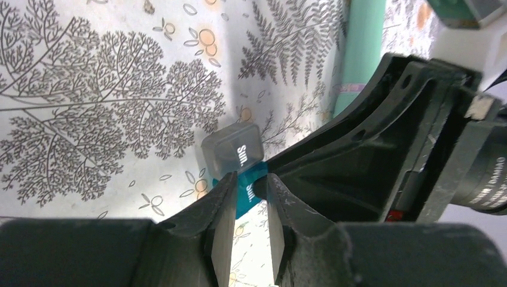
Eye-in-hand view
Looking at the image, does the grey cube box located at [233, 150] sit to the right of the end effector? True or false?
False.
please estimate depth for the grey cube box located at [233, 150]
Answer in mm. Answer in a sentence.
The grey cube box located at [233, 150] lies at roughly 160 millimeters from the camera.
